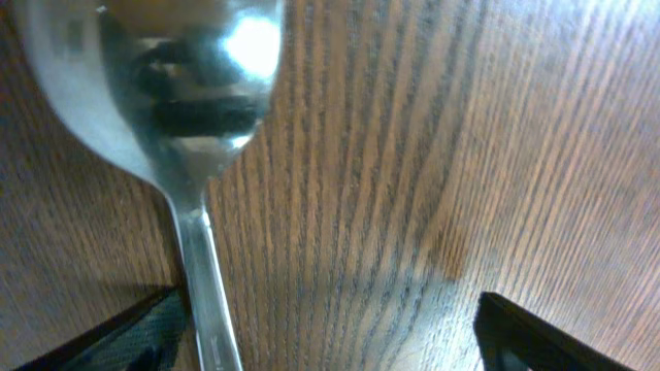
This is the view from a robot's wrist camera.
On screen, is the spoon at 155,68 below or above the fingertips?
above

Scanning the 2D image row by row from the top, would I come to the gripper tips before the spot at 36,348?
yes

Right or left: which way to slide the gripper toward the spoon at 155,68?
left

